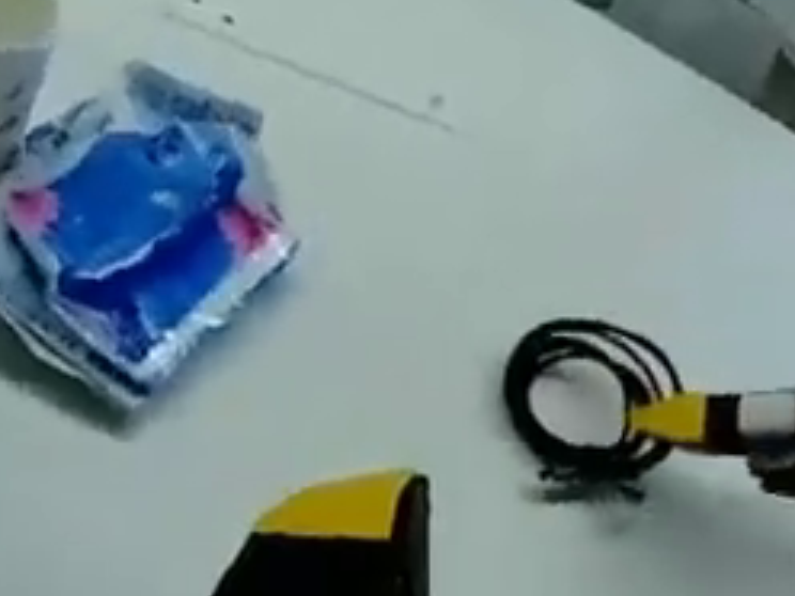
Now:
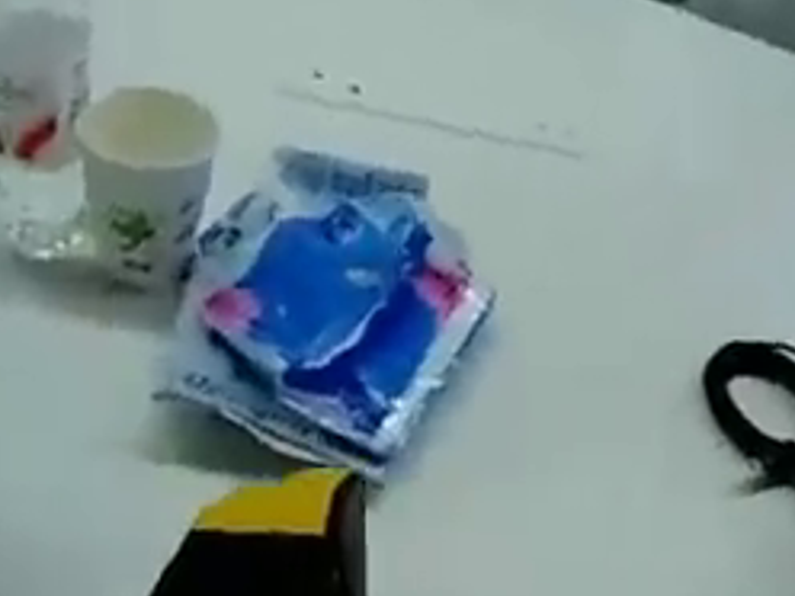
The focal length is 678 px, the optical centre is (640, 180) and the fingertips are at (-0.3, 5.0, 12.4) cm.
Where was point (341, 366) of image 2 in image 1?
[118, 285]
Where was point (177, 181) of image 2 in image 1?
[7, 65]
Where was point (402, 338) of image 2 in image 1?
[192, 268]
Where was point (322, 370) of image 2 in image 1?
[97, 283]
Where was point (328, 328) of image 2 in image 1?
[113, 243]
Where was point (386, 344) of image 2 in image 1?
[172, 271]
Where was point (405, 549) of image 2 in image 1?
[150, 484]
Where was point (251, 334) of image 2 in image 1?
[45, 236]
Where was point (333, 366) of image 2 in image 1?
[109, 282]
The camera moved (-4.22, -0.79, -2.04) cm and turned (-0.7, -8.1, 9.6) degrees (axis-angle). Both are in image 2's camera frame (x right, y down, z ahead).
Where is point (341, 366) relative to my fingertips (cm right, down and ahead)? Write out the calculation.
Same point in image 1: (118, 285)
Lens distortion: too large to triangulate
Estimated depth ≈ 26.8 cm
Right of the camera ≈ -13.1 cm
Down from the camera ≈ 8.2 cm
From the fingertips = (right, down, depth) - fingertips = (-13.1, 8.2, 26.8) - (-0.3, 5.0, 12.4) = (-12.8, 3.2, 14.4) cm
Between the fingers? no
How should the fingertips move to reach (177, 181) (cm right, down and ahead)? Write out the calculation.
Same point in image 1: (7, 65)
Lens distortion: large, but it mostly cancels out here
Corrected for the turn = (7, 65) rotated by (0.7, 8.1, -9.6) degrees = (156, 158)
Parallax in y = 158 - 181 = -23 px
Pixels from centre = 158 - 180 = -22 px
Depth = (focal length * move down - pixels from centre * move ahead) / parallax = (678 * (-0.79) - (-22) * (-2.04)) / (-23) = (-535.62 - 44.88) / (-23) = -580.5 / (-23) = 25.2 cm
Right of the camera ≈ -20.7 cm
Down from the camera ≈ 0.0 cm
From the fingertips = (right, down, depth) - fingertips = (-20.7, 0.0, 25.2) - (-0.3, 5.0, 12.4) = (-20.4, -5.0, 12.8) cm
Between the fingers? no
